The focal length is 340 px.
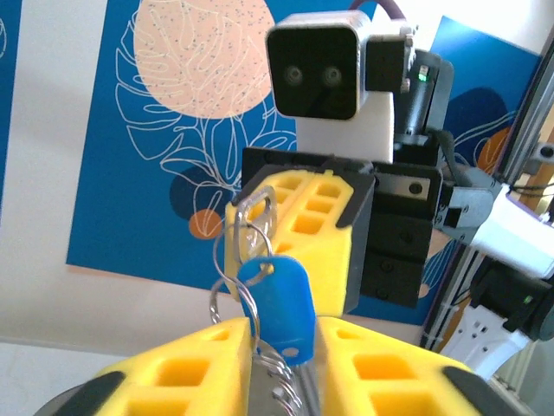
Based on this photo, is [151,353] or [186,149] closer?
[151,353]

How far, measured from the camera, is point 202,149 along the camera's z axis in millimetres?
601

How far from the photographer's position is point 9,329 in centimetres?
63.3

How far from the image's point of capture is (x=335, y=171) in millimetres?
149

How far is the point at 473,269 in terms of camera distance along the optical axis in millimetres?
727

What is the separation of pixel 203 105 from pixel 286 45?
466 millimetres

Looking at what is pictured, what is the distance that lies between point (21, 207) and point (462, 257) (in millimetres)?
859

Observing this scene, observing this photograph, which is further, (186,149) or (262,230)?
(186,149)

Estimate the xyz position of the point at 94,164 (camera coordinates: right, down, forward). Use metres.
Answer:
(-0.312, -0.074, 0.577)

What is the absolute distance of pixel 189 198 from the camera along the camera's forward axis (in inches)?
24.45

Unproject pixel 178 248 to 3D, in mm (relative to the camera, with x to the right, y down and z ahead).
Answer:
(-187, 77, 644)

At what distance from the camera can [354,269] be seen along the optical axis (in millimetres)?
128

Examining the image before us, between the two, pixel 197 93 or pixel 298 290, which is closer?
pixel 298 290

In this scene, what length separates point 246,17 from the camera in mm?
554

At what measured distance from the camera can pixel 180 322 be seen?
688 millimetres

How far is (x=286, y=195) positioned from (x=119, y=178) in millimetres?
534

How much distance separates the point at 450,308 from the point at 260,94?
611 millimetres
